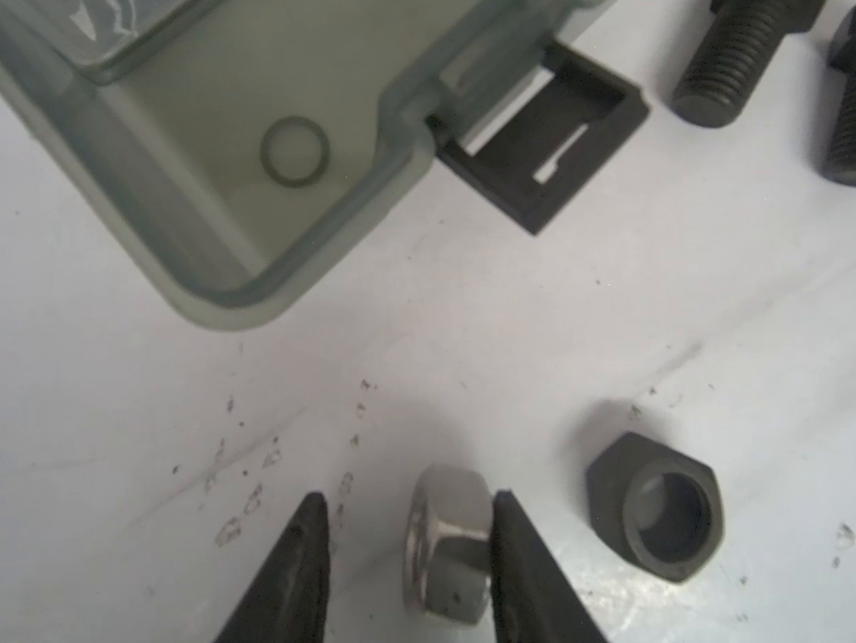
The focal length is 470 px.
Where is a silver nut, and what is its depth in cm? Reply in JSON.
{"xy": [448, 540], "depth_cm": 8.1}
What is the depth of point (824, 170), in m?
0.122
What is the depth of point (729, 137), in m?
0.122
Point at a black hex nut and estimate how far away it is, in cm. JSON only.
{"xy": [656, 505], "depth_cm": 10.7}
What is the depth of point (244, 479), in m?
0.100
